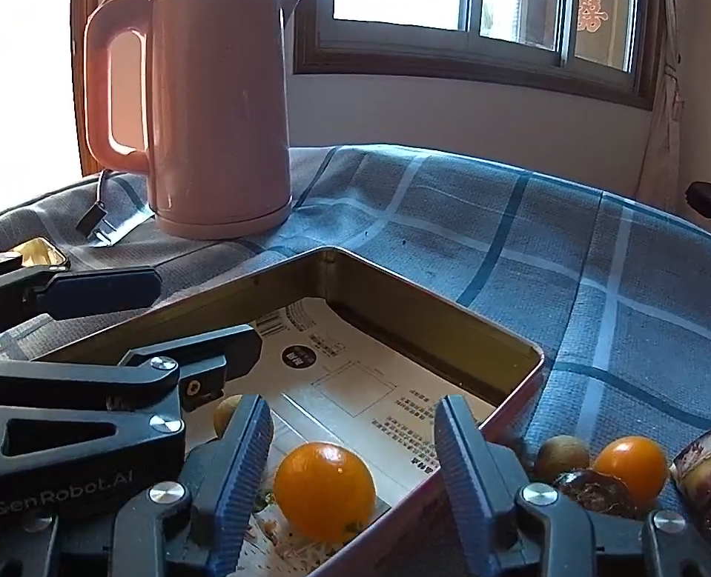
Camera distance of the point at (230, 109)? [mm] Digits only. 353
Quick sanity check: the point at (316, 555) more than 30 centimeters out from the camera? nope
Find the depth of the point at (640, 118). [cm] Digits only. 182.0
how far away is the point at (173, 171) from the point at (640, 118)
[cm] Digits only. 226.1
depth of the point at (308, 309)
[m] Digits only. 0.284
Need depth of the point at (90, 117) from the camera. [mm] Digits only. 334
